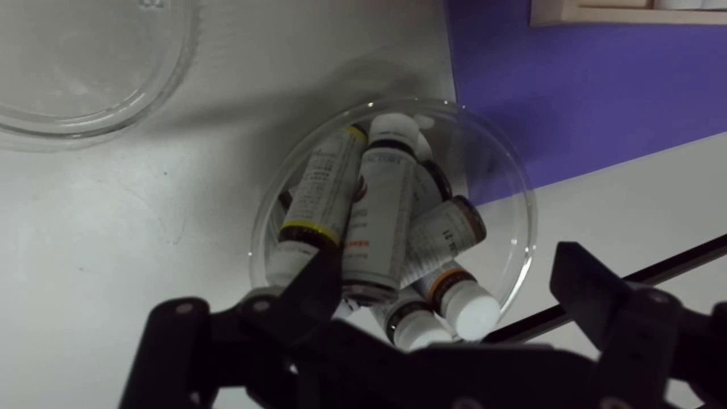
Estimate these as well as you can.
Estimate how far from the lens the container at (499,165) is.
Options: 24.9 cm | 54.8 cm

24.9 cm

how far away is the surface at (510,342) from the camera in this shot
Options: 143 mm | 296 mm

296 mm

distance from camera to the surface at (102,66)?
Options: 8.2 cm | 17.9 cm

17.9 cm

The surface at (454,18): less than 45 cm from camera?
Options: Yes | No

Yes

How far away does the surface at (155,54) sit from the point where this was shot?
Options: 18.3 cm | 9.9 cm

18.3 cm

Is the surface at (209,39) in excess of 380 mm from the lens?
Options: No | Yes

No

